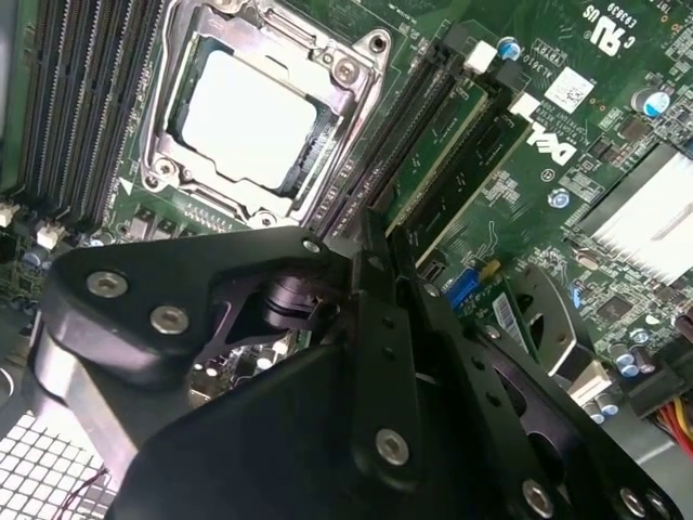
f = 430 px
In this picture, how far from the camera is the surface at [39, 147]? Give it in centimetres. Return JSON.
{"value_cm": 18}
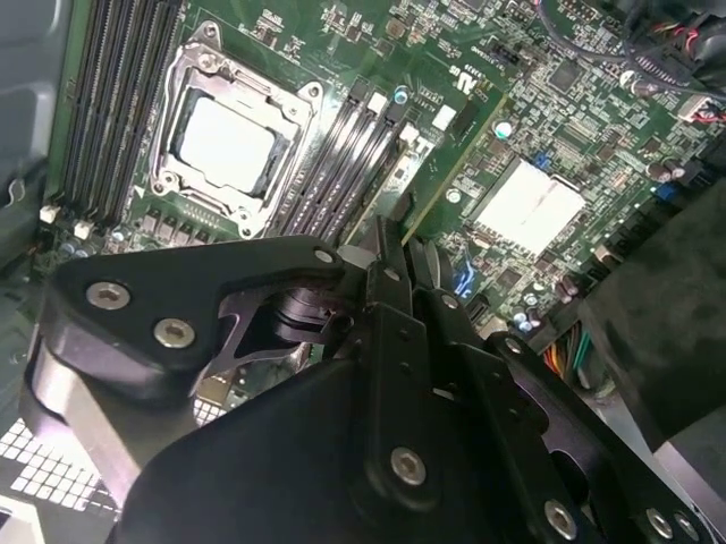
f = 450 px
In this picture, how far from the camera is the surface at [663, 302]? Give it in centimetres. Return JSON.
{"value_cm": 21}
